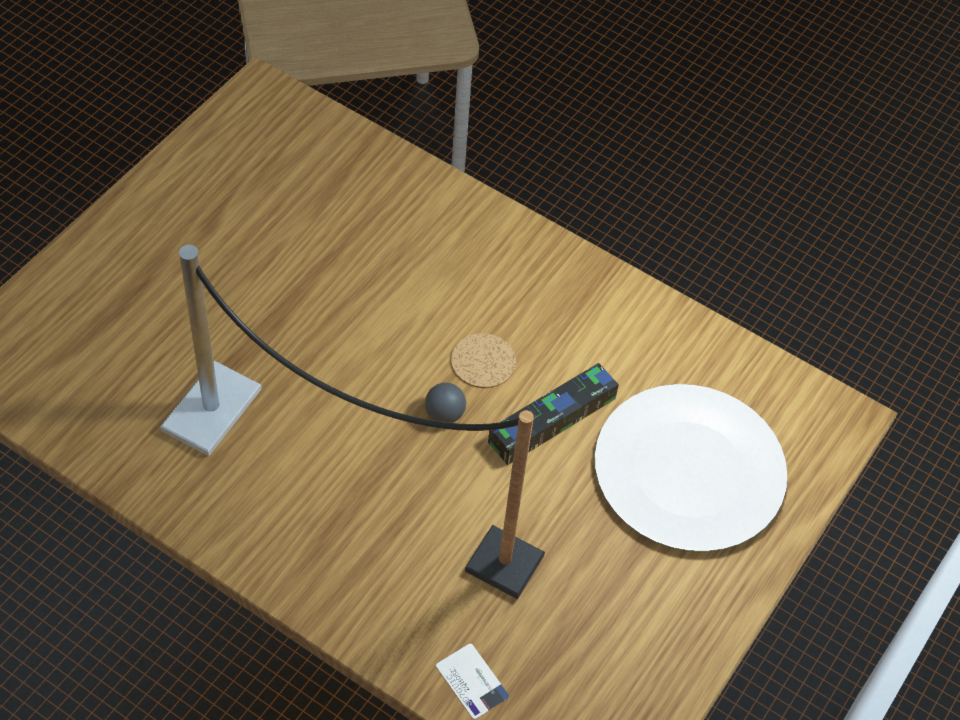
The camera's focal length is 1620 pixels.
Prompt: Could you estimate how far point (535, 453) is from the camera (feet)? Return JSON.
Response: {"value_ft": 7.2}

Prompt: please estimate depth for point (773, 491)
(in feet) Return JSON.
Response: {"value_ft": 7.1}

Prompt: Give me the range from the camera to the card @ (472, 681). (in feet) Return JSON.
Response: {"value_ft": 6.6}

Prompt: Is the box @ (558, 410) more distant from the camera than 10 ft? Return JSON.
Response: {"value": false}

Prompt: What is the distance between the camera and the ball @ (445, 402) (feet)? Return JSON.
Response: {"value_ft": 7.1}

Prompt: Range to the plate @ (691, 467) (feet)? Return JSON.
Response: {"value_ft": 7.2}

